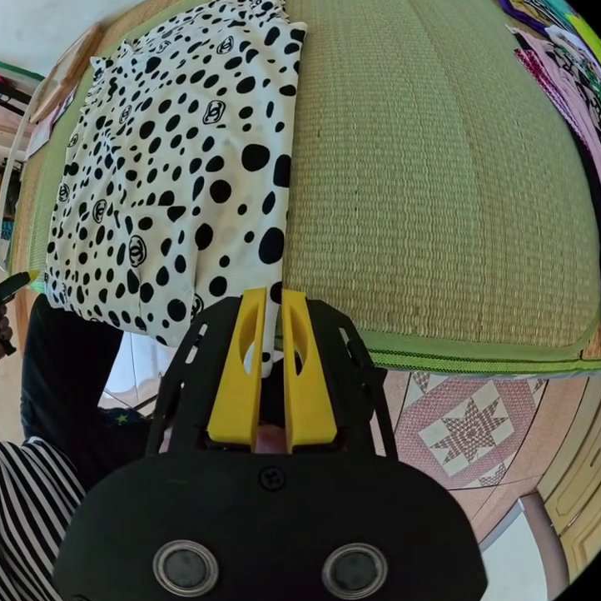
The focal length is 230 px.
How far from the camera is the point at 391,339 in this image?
161mm

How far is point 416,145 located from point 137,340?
1277mm

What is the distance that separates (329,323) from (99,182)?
0.38m

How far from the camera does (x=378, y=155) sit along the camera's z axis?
159 millimetres

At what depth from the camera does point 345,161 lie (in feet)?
0.54

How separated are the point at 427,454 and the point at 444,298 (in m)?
0.79

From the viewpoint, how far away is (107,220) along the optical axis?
230 millimetres

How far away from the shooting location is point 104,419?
26.5cm

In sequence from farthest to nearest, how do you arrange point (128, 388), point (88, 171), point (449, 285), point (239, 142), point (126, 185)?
point (128, 388)
point (88, 171)
point (126, 185)
point (239, 142)
point (449, 285)

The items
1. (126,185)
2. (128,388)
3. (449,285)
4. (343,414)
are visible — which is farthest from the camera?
(128,388)

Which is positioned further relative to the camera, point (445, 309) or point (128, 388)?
point (128, 388)

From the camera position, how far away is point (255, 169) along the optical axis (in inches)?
7.09

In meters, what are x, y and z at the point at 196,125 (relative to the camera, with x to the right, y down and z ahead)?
(-0.108, -0.192, 0.193)

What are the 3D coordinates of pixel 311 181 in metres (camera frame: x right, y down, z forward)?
(0.011, -0.094, 0.172)

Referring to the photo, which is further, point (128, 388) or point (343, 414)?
point (128, 388)

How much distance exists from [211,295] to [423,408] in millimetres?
732

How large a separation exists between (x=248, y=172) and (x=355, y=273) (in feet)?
0.41

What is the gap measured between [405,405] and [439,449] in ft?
0.74

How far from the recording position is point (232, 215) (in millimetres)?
187

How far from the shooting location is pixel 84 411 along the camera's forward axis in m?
0.25

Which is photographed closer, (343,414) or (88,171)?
(343,414)

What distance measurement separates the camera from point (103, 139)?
239 millimetres

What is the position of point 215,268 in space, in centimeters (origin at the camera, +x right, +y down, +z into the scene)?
(-7.4, -2.8, 19.0)
